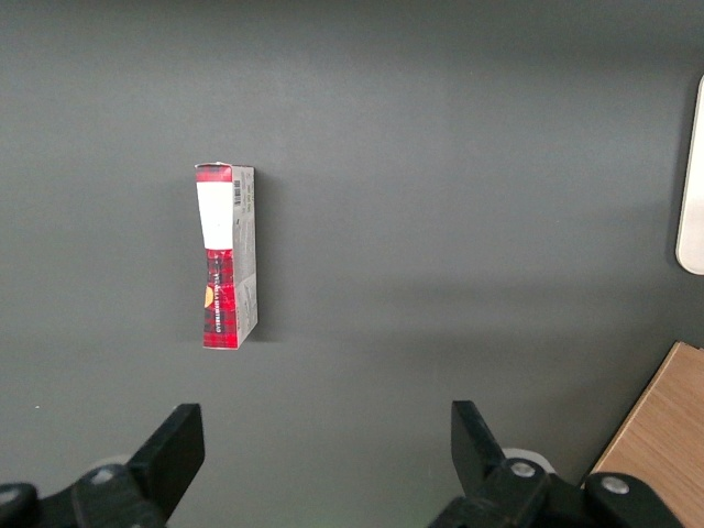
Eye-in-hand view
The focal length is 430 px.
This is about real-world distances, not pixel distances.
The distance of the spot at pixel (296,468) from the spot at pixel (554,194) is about 0.527 metres.
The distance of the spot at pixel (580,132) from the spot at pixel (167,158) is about 0.517 metres.
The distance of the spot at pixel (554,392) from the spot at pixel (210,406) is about 0.491 metres.
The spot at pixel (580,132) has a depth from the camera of 0.529 metres.
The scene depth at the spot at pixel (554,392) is 0.603 metres.
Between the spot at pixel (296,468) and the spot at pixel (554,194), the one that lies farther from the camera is the spot at pixel (296,468).
